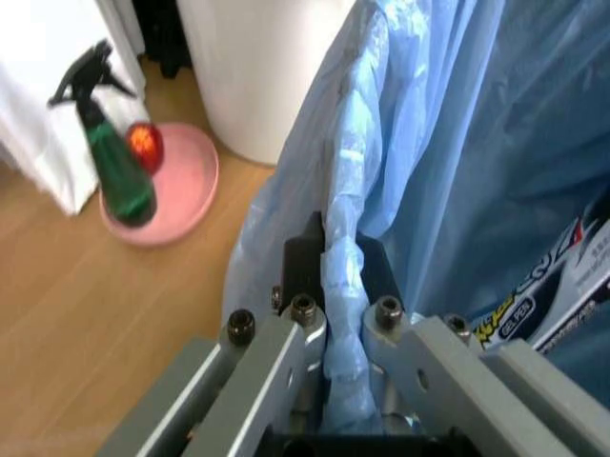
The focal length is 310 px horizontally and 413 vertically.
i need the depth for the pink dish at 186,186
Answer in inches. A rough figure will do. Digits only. 23
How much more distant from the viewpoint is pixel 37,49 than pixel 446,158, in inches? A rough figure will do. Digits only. 10
